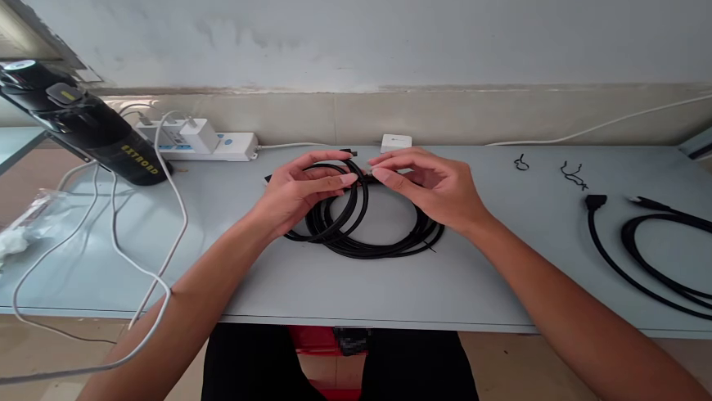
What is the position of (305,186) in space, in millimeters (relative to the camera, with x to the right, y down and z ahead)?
(-56, -21, 279)

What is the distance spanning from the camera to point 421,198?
0.899 ft

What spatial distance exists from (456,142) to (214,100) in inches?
17.18

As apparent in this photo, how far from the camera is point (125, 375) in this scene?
0.217 meters

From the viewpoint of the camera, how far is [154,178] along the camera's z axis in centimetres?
42.6

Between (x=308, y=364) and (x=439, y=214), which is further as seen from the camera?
(x=308, y=364)

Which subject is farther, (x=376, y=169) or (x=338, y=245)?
(x=338, y=245)

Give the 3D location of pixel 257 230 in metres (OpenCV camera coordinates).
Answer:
(-0.111, 0.045, 0.282)

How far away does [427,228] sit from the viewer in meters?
0.362

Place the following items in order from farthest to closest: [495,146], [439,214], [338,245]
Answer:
[495,146], [338,245], [439,214]

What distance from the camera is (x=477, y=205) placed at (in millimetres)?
289

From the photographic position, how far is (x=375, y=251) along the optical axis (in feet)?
1.134

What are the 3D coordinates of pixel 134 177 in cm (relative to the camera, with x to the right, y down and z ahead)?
(-37.9, -5.2, 41.5)

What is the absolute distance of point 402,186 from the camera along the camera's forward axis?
27.9 cm

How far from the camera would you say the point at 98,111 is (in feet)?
1.028

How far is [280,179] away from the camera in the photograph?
305 mm

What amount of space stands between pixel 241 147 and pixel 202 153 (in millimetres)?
69

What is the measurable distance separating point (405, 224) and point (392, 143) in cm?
20.0

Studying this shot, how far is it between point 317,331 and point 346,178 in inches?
17.85

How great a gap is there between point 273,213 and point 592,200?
0.456m

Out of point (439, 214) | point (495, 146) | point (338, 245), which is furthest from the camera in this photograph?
point (495, 146)

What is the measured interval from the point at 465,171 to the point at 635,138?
1.555 ft

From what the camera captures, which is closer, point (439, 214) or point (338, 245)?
point (439, 214)
